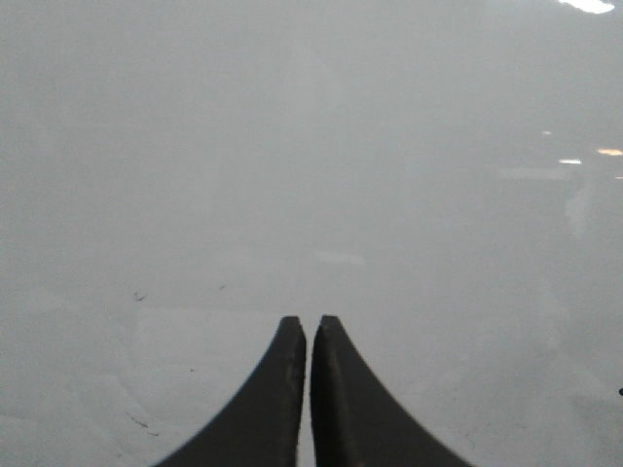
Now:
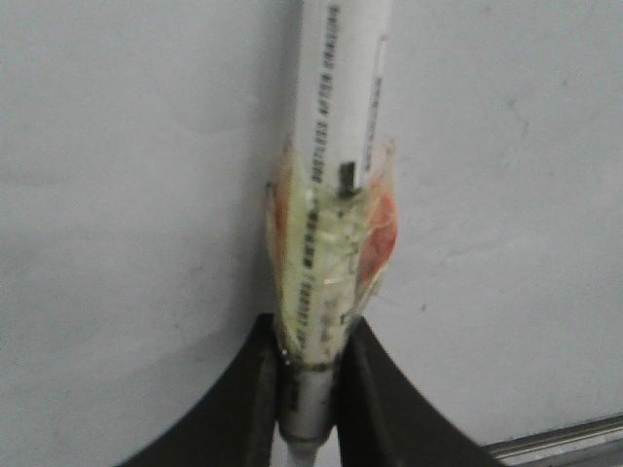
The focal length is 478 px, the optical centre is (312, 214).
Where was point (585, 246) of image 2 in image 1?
out of view
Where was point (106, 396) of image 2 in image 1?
out of view
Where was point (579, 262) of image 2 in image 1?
out of view
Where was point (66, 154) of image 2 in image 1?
out of view
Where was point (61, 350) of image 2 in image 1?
out of view
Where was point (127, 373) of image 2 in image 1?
out of view
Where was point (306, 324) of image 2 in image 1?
out of view
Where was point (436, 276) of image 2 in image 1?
out of view
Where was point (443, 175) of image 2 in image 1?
out of view
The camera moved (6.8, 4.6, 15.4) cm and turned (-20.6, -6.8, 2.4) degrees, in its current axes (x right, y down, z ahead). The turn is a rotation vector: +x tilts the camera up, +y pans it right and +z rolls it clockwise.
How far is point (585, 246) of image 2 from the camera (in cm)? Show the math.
Match in image 1: out of view, so can't triangulate
Depth: about 13.3 cm
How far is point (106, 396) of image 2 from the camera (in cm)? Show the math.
Match in image 1: out of view, so can't triangulate
Depth: about 11.4 cm
